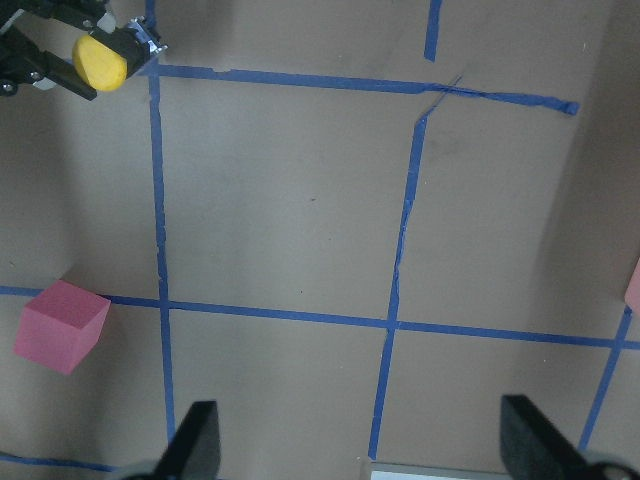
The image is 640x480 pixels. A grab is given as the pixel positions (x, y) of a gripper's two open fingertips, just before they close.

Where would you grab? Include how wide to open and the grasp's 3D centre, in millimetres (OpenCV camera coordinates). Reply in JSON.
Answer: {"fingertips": [[33, 291], [95, 355]], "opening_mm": 89, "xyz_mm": [-263, 85, 476]}

